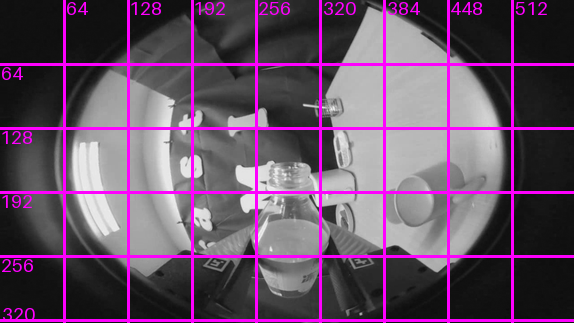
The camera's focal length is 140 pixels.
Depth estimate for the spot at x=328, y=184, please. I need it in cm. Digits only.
48.7
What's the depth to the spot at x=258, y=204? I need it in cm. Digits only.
85.9
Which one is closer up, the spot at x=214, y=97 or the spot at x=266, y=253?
spot at x=266, y=253
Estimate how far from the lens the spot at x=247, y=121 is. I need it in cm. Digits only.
83.7
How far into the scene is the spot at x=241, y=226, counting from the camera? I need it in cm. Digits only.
87.6
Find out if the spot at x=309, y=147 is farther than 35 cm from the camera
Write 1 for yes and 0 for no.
1
